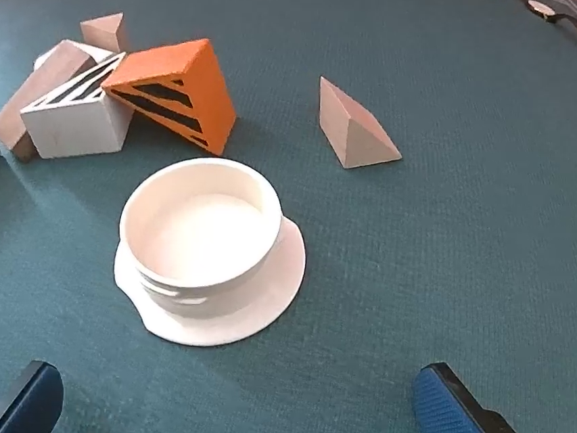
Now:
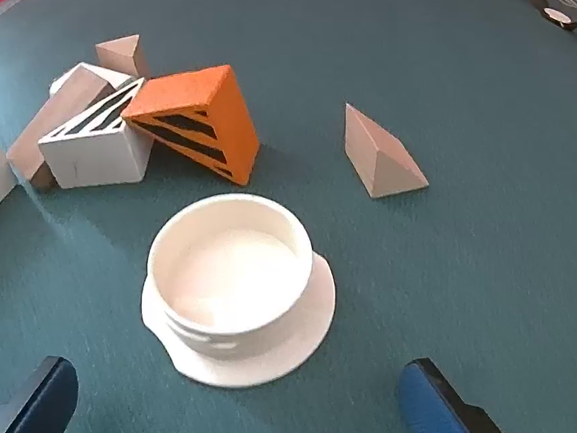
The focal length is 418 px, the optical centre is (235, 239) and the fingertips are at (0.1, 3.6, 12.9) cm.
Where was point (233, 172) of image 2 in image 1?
[209, 142]
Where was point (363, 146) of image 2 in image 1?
[336, 117]
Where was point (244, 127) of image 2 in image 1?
[221, 99]
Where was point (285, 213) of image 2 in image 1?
[255, 175]
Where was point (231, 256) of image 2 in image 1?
[201, 216]
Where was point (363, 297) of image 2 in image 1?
[333, 262]
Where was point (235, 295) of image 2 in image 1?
[205, 252]
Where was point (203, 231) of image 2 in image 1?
[175, 193]
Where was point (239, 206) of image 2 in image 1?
[212, 169]
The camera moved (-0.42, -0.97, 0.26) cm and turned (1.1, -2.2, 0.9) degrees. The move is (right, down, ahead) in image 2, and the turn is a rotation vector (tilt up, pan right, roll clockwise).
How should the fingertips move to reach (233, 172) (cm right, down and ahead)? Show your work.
Match in image 1: (209, 142)
Lens distortion: too large to triangulate
Estimated depth ≈ 16.7 cm
Right of the camera = (x − centre x) × depth / focal length = (233 − 235) × 16.7 / 418 = -0.1 cm
Down from the camera = (y − centre y) × depth / focal length = (172 − 239) × 16.7 / 418 = -2.7 cm
From the fingertips = (right, down, depth) − fingertips = (-0.1, -2.7, 16.7) − (0.1, 3.6, 12.9) = (-0.2, -6.3, 3.8) cm
Is that point where the fingertips would close? no
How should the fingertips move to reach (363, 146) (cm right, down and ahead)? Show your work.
Match in image 1: (336, 117)
Lens distortion: too large to triangulate
Estimated depth ≈ 15.6 cm
Right of the camera ≈ 5.0 cm
Down from the camera ≈ -3.7 cm
From the fingertips = (right, down, depth) − fingertips = (5.0, -3.7, 15.6) − (0.1, 3.6, 12.9) = (4.9, -7.3, 2.7) cm
Is that point where the fingertips would close? no
